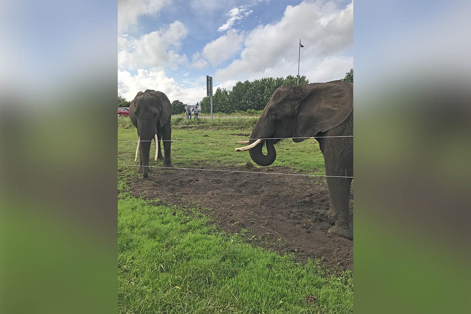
(1) The gray elephant located at column 314, row 123 — depth?
A) 4.97m B) 2.65m C) 9.32m
Solution: A
